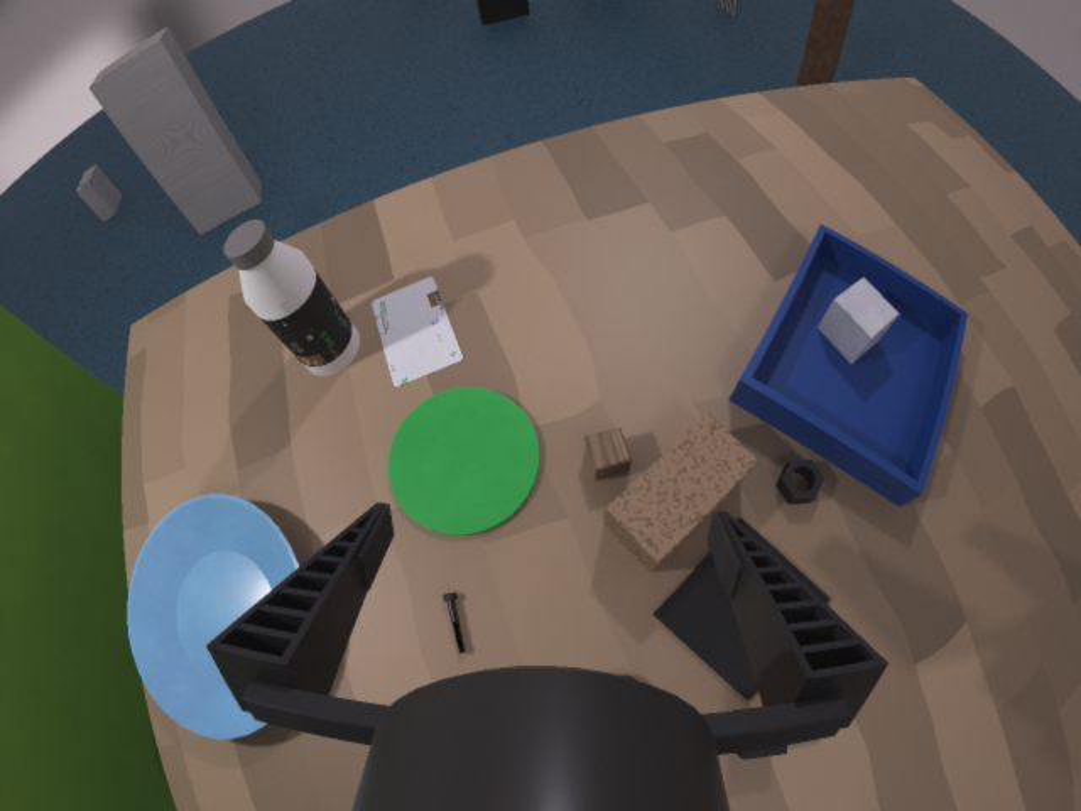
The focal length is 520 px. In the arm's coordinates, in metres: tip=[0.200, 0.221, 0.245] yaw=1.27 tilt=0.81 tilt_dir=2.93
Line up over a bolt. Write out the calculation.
Bolt: pixel (455, 619)
Going straight down, the gripper lands at: (572, 578)
Error right in the picture ~ -0.068 m
Error up in the picture ~ -0.027 m
Picture right, in the arm's axes = (cos(yaw), sin(yaw)) = (cos(1.27), sin(1.27)) = (0.296, 0.955)
Picture up, in the arm's axes = (-sin(yaw), cos(yaw)) = (-0.955, 0.296)
Move = error right * picture right + error up * picture up = -0.068 * (0.296, 0.955) + (-0.027) * (-0.955, 0.296) = (0.006, -0.073) m
Goal = tip + move = (0.200, 0.221) + (0.006, -0.073) = (0.206, 0.148) m
Length of the move = sqrt(0.006**2 + (-0.073)**2) = 0.073 m
Lined up before moving (within 0.02 m)? 0.073 >= 0.02, so no
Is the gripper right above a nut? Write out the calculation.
Nut: pixel (809, 477)
Going straight down, the gripper lands at: (572, 578)
Error right in the picture ~ 0.152 m
Error up in the picture ~ 0.059 m
Picture right, in the arm's axes = (cos(yaw), sin(yaw)) = (cos(1.27), sin(1.27)) = (0.296, 0.955)
Picture up, in the arm's axes = (-sin(yaw), cos(yaw)) = (-0.955, 0.296)
Move = error right * picture right + error up * picture up = 0.152 * (0.296, 0.955) + 0.059 * (-0.955, 0.296) = (-0.011, 0.163) m
Goal = tip + move = (0.200, 0.221) + (-0.011, 0.163) = (0.189, 0.384) m
Length of the move = sqrt((-0.011)**2 + 0.163**2) = 0.163 m
Lined up (within 0.02 m)? 0.163 >= 0.02, so no
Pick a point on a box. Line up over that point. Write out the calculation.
Box: pixel (678, 490)
Going straight down, the gripper lands at: (572, 578)
Error right in the picture ~ 0.058 m
Error up in the picture ~ 0.043 m
Picture right, in the arm's axes = (cos(yaw), sin(yaw)) = (cos(1.27), sin(1.27)) = (0.296, 0.955)
Picture up, in the arm's axes = (-sin(yaw), cos(yaw)) = (-0.955, 0.296)
Move = error right * picture right + error up * picture up = 0.058 * (0.296, 0.955) + 0.043 * (-0.955, 0.296) = (-0.024, 0.068) m
Goal = tip + move = (0.200, 0.221) + (-0.024, 0.068) = (0.176, 0.289) m
Length of the move = sqrt((-0.024)**2 + 0.068**2) = 0.072 m
Lined up before moving (within 0.02 m)? 0.072 >= 0.02, so no
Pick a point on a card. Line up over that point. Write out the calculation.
Card: pixel (416, 332)
Going straight down, the gripper lands at: (572, 578)
Error right in the picture ~ -0.118 m
Error up in the picture ~ 0.176 m
Picture right, in the arm's axes = (cos(yaw), sin(yaw)) = (cos(1.27), sin(1.27)) = (0.296, 0.955)
Picture up, in the arm's axes = (-sin(yaw), cos(yaw)) = (-0.955, 0.296)
Move = error right * picture right + error up * picture up = -0.118 * (0.296, 0.955) + 0.176 * (-0.955, 0.296) = (-0.203, -0.061) m
Goal = tip + move = (0.200, 0.221) + (-0.203, -0.061) = (-0.003, 0.160) m
Length of the move = sqrt((-0.203)**2 + (-0.061)**2) = 0.212 m
Lined up before moving (within 0.02 m)? 0.212 >= 0.02, so no
